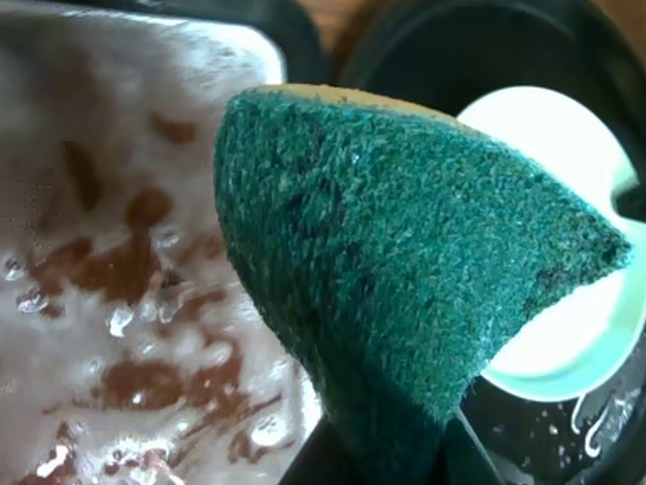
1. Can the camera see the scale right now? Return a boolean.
false
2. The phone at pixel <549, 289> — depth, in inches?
no phone in view
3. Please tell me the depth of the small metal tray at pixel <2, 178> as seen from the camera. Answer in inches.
8.0 inches
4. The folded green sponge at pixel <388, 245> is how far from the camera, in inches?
2.9 inches
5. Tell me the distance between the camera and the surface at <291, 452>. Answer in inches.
9.6 inches
